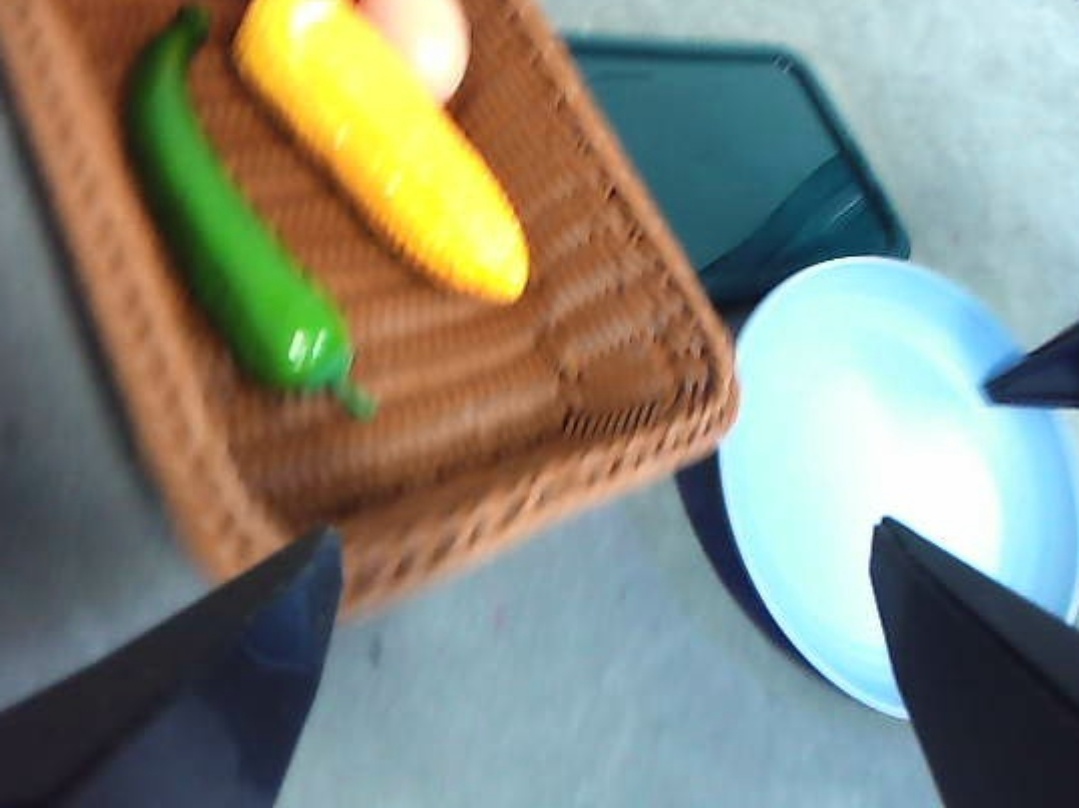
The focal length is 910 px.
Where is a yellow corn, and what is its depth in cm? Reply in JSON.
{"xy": [386, 137], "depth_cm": 31.8}
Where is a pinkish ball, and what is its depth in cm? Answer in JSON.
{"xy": [418, 27], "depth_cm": 36.1}
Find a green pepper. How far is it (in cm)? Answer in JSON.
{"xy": [235, 227], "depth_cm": 28.5}
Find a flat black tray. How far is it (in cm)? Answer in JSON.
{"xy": [745, 145], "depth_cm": 52.2}
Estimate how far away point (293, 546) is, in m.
0.11
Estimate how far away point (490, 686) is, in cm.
30.2
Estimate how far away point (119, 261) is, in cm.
24.1
